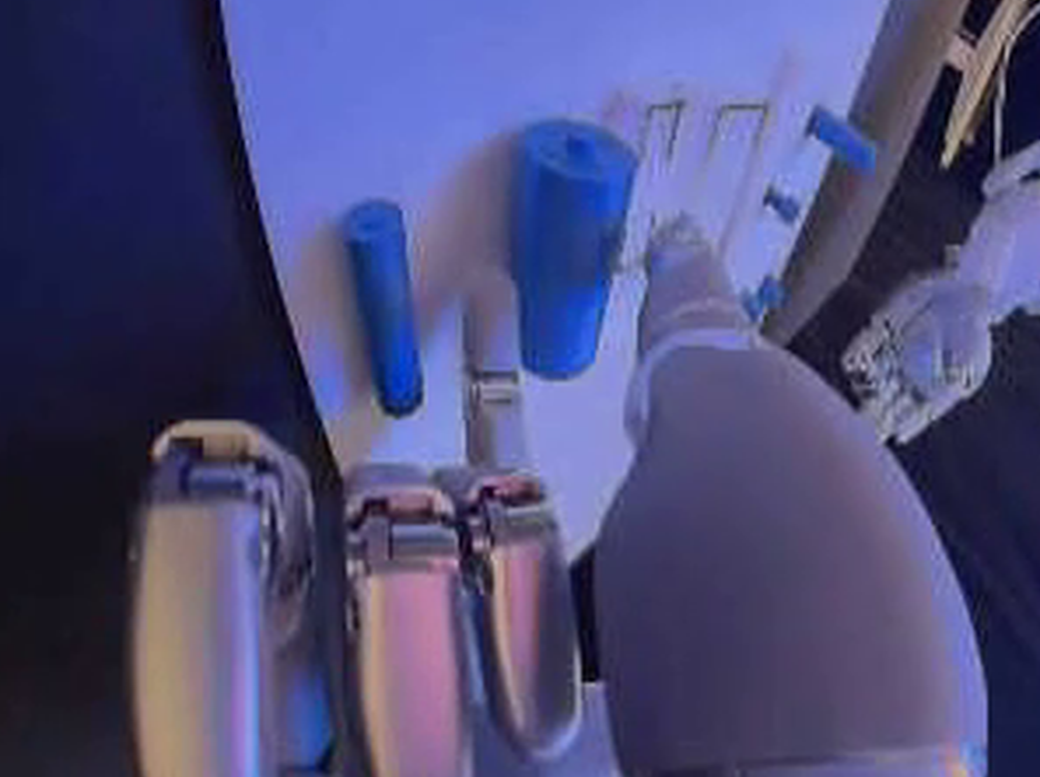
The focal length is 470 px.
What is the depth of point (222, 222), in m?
0.082
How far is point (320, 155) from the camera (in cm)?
8.9
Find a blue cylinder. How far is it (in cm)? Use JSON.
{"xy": [576, 183], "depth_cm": 11.2}
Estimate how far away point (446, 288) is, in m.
0.139
